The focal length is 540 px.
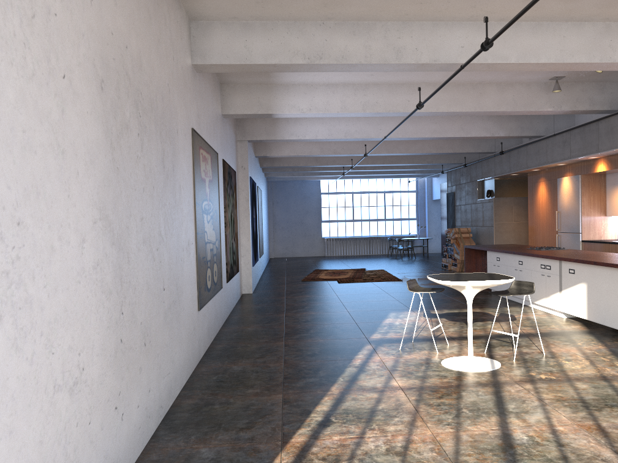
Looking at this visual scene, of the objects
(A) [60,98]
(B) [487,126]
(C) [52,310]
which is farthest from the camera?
(B) [487,126]

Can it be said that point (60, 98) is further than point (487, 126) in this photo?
No

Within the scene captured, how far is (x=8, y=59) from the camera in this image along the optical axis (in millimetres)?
2167

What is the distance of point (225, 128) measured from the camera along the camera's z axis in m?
9.82

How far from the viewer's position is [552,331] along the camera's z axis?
286 inches

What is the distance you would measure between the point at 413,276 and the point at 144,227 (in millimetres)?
11663

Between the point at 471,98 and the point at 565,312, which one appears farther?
the point at 471,98

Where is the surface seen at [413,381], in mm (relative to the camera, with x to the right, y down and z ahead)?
(1010, 1460, 5189)

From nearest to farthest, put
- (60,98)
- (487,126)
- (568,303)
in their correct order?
1. (60,98)
2. (568,303)
3. (487,126)

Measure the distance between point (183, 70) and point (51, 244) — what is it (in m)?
3.85

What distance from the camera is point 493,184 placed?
15.2 metres

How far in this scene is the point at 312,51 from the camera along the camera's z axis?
6504mm

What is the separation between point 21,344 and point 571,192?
11.7 m

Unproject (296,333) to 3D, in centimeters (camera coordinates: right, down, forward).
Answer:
(-18, 146, 770)

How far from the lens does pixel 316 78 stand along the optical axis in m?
9.06

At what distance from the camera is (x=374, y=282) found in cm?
1388

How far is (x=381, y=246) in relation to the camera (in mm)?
25373

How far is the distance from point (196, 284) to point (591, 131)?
7.99m

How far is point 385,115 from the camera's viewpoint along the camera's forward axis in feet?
31.9

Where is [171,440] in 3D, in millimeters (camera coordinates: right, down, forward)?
(-1005, 1534, 3997)

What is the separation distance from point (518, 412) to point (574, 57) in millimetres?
4609

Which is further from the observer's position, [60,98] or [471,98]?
[471,98]

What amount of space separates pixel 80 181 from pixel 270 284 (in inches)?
446
